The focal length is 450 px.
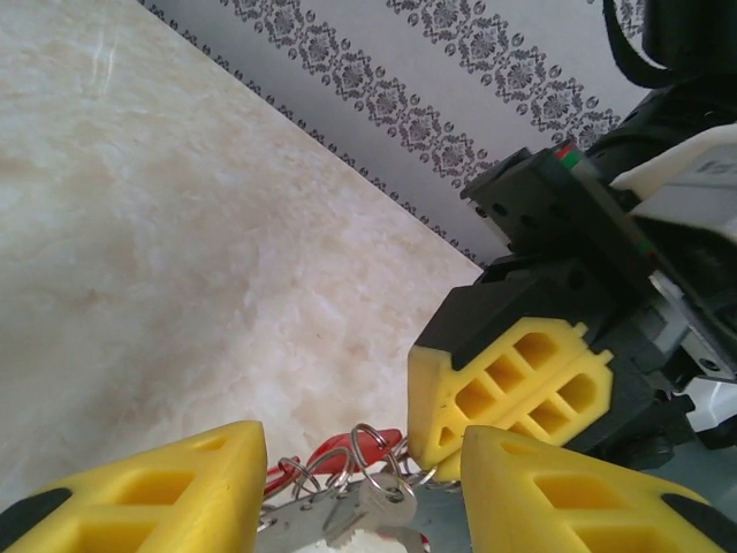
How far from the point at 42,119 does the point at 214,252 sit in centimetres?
18.6

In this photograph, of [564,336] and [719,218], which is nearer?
[719,218]

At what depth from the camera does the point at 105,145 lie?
40.5 centimetres

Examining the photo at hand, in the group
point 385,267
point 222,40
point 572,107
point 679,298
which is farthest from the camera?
point 222,40

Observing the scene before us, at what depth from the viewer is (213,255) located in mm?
394

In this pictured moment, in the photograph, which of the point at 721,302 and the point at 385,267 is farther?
the point at 385,267

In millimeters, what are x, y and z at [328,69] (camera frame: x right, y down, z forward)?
(-45, -297, 637)

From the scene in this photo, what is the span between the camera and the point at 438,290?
54.5 centimetres

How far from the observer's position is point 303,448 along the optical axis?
0.33 metres

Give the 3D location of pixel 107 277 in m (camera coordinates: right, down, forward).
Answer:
(-0.184, -0.002, 0.328)

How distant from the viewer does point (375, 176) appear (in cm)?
69.7

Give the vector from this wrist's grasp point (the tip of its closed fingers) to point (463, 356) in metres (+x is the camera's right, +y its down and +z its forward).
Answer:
(0.029, -0.012, 0.038)

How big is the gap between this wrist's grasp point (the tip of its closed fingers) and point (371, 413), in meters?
0.29

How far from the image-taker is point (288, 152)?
0.56m

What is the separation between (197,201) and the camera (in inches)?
16.68

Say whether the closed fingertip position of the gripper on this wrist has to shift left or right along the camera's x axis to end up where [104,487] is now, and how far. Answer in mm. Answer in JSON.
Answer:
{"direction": "left", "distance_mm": 38}

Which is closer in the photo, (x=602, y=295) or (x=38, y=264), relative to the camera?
(x=602, y=295)

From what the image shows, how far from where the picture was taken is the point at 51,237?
1.058 ft

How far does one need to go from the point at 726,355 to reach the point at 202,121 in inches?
20.00

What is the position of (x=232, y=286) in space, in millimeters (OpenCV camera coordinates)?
(-109, 5, 384)

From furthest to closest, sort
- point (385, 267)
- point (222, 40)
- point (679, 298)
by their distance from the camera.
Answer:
point (222, 40), point (385, 267), point (679, 298)

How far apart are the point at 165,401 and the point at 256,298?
120 millimetres

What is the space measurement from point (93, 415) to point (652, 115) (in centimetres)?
32.0

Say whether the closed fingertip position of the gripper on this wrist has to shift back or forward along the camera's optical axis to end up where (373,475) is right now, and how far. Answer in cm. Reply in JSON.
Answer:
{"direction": "forward", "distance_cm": 4.6}

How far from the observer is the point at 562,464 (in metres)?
0.07

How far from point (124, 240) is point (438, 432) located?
31.2 centimetres

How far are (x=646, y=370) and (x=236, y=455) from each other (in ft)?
0.39
